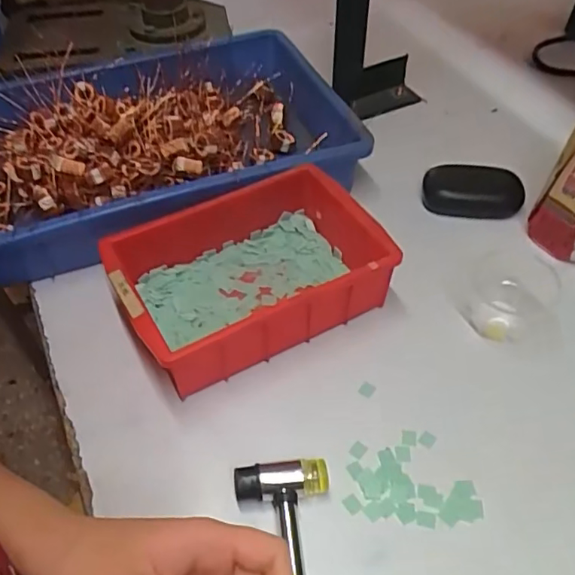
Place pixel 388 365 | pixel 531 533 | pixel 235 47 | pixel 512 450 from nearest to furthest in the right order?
1. pixel 531 533
2. pixel 512 450
3. pixel 388 365
4. pixel 235 47

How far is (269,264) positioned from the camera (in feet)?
1.569

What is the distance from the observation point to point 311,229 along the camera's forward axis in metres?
0.495

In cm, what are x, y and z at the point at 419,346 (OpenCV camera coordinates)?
(10.4, 4.7, 43.7)

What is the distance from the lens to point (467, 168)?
0.539 metres

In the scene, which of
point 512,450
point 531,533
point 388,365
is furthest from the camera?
point 388,365

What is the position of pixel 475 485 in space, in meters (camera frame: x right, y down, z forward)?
(0.124, 0.131, 0.360)

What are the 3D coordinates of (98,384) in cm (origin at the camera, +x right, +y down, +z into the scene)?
(-14.1, 7.2, 39.9)

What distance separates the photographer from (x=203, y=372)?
385 mm

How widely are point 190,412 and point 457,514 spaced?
0.632ft

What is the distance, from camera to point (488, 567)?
0.329 meters

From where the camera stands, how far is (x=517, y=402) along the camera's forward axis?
15.98 inches

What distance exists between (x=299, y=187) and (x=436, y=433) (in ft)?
0.745

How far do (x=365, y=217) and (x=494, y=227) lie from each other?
16.6cm

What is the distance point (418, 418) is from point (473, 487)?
58 mm

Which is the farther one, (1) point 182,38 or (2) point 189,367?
(1) point 182,38

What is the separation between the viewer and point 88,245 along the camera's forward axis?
0.460m

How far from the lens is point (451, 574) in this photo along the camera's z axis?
327mm

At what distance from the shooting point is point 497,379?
0.420m

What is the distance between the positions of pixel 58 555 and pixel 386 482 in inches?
8.33

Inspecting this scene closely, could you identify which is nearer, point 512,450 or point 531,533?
point 531,533

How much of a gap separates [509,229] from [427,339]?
16.2 centimetres

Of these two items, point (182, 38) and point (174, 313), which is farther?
point (182, 38)
